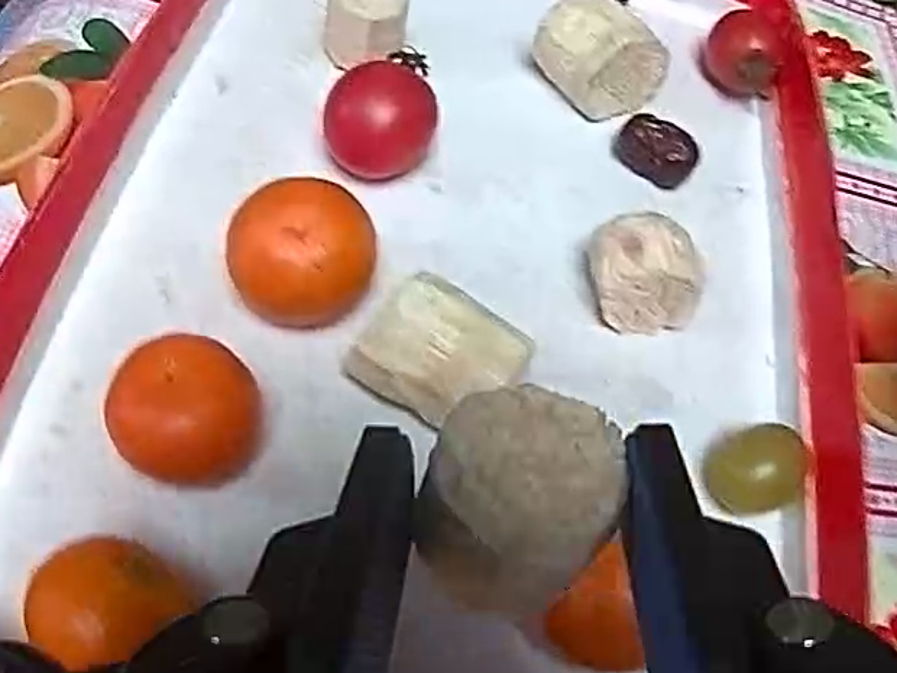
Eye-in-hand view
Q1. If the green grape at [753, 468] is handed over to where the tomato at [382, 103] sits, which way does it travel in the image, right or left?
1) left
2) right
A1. 1

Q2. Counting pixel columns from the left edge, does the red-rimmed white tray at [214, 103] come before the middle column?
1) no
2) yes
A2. 2

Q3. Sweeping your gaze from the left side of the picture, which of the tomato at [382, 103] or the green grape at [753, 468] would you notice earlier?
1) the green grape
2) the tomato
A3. 2

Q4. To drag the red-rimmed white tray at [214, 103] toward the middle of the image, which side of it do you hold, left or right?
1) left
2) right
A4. 2

